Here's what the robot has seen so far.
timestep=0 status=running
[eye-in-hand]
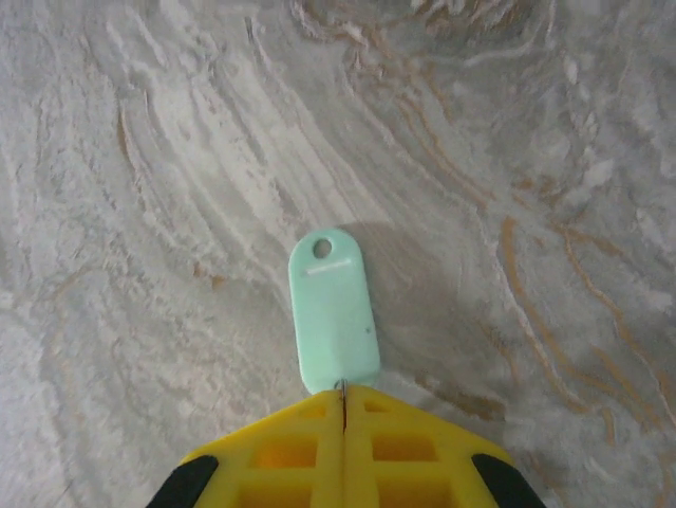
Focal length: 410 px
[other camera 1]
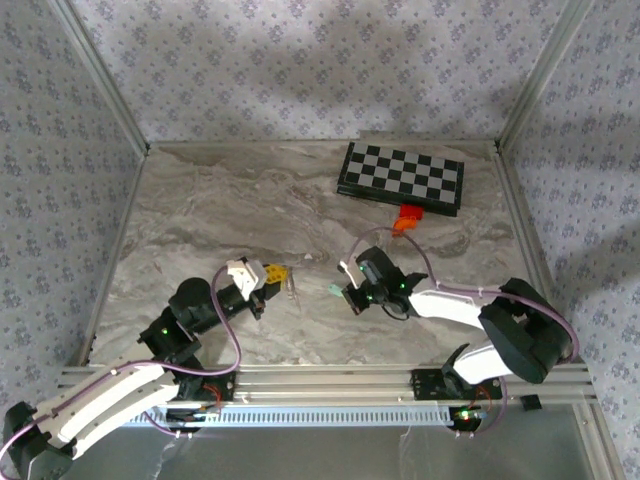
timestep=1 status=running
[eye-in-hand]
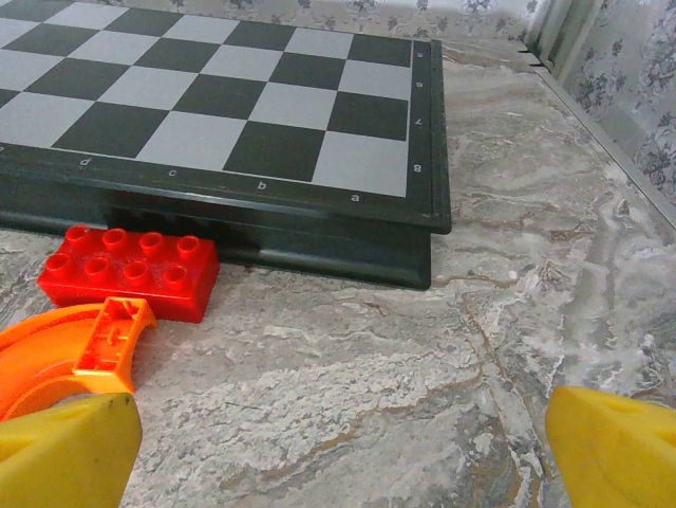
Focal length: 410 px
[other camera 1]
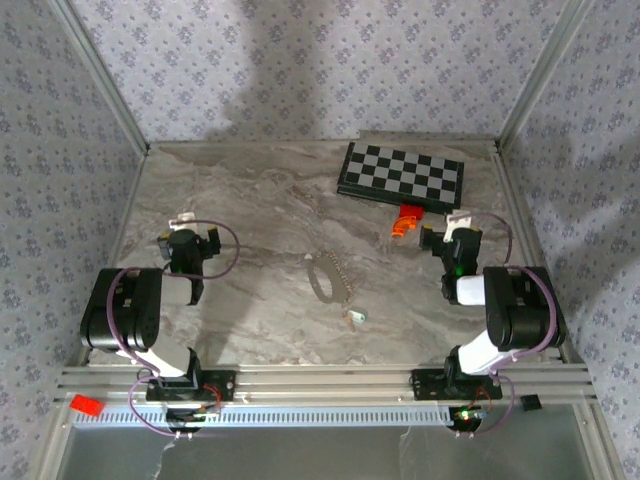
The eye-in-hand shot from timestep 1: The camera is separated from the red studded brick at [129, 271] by 6.5 in.
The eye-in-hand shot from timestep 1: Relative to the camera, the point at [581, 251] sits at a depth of 8.5 in.
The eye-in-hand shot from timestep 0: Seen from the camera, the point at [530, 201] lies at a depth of 4.4 in.
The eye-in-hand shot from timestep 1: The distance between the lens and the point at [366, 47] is 10.5 in.
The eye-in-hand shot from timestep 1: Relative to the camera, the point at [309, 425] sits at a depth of 6.0 in.
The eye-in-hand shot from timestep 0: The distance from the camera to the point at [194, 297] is 5.0 in.
